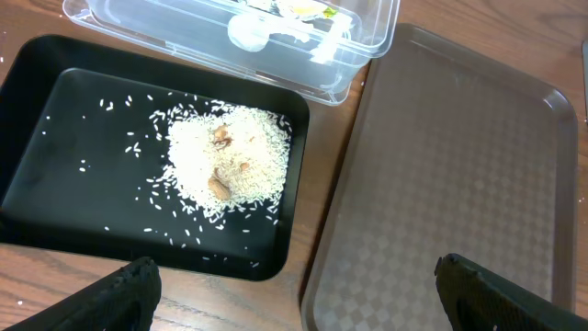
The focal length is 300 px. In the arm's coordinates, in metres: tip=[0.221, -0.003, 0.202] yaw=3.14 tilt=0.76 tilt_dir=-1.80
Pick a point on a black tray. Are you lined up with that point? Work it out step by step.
Black tray: at (62, 202)
Spot straight below the gripper: (250, 258)
Gap right in the image: about -0.178 m
Gap up in the image: about 0.050 m
Image right, in the arm's axes = (cos(yaw), sin(yaw)) = (cos(3.14), sin(3.14)) = (-1.000, 0.002)
Image up, in the arm's axes = (-sin(yaw), cos(yaw)) = (-0.002, -1.000)
Move = gap right * image right + gap up * image up = -0.178 * (-1.000, 0.002) + 0.050 * (-0.002, -1.000) = (0.178, -0.050) m
Target = tip + move = (0.221, -0.003) + (0.178, -0.050) = (0.399, -0.053) m
Length of the move = sqrt(0.178^2 + (-0.050)^2) = 0.185 m
Lined up (within 0.02 m)? 0.185 >= 0.02, so no
